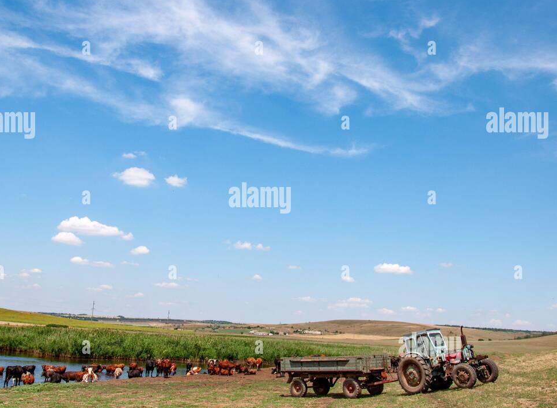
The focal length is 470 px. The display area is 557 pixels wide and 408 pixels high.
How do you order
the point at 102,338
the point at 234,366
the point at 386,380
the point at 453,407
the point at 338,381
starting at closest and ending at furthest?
the point at 453,407 < the point at 386,380 < the point at 338,381 < the point at 234,366 < the point at 102,338

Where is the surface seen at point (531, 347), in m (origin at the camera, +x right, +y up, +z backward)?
(38.11, -21.84, -71.36)

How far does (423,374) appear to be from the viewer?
20.5 m

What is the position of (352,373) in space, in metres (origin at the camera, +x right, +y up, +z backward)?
(3.50, -8.06, -21.95)

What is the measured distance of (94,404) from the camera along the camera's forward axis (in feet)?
62.3

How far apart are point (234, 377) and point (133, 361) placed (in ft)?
57.6

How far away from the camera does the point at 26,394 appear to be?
21109mm

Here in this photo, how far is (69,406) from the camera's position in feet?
59.4

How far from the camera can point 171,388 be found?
26.5 metres

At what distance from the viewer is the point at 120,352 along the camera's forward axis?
1984 inches

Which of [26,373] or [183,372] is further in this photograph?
[183,372]

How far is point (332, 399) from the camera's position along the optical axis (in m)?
21.9

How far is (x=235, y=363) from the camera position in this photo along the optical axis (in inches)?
1612

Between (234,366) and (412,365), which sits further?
(234,366)

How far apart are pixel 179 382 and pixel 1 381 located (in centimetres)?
1334

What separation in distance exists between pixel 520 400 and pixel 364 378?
11.5m

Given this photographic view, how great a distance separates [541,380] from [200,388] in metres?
17.8

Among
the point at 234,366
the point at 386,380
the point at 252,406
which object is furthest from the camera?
the point at 234,366

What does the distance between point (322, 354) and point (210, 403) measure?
35624 mm

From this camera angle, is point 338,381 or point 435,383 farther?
point 338,381

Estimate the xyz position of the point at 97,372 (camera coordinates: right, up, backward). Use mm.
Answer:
(-14181, -13198, -35562)

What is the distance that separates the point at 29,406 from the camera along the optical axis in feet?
57.9

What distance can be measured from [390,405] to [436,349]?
4567 millimetres
